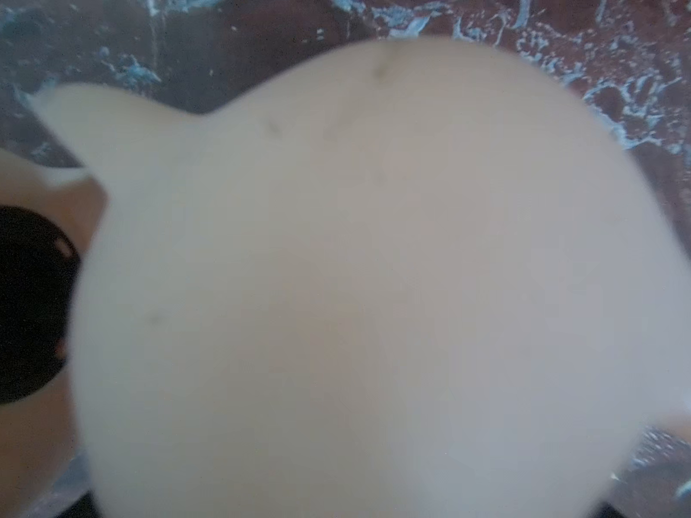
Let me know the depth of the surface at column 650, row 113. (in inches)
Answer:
5.9 inches
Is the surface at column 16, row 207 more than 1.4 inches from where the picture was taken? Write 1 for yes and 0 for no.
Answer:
1
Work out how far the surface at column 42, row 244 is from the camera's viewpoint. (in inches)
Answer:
3.1 inches
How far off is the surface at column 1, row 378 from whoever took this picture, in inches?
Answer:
2.6 inches
